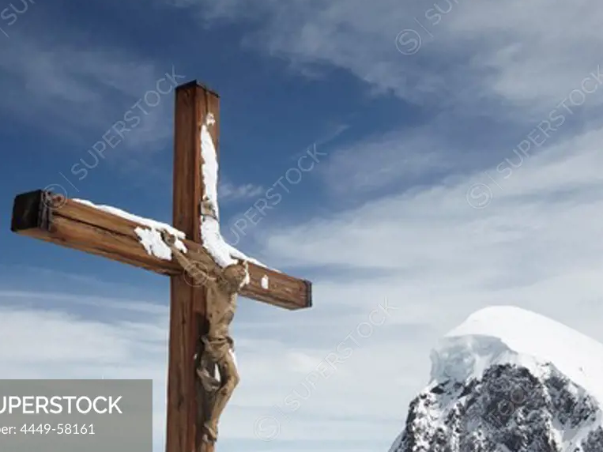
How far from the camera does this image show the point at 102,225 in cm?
517

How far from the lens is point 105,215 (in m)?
5.21

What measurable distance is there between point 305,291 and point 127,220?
7.90 ft

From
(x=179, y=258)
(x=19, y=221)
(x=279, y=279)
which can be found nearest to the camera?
(x=19, y=221)

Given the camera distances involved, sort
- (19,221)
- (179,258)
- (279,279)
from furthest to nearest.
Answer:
(279,279)
(179,258)
(19,221)

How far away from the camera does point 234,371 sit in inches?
233

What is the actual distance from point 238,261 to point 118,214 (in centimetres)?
131

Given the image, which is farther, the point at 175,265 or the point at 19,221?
the point at 175,265

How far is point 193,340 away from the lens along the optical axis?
19.4ft

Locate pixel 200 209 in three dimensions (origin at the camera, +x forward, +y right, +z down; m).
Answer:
(6.27, -0.72, -0.12)

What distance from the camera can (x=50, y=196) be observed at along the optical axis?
4.76 metres

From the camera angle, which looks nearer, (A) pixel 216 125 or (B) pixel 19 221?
(B) pixel 19 221

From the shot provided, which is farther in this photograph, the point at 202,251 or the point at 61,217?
the point at 202,251

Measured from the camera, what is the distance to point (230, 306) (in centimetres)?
603

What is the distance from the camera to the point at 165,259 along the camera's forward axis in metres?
5.72

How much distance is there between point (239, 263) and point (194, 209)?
507 millimetres

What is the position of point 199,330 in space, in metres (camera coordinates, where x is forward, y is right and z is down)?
(5.94, -0.69, 0.71)

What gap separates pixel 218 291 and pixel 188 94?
1579mm

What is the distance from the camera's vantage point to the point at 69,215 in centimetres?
491

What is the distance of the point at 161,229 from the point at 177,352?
83 cm

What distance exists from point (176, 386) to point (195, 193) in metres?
1.39

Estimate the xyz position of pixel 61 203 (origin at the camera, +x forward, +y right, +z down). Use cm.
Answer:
(484, -131, -12)

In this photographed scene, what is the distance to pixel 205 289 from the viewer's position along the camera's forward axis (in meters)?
6.02
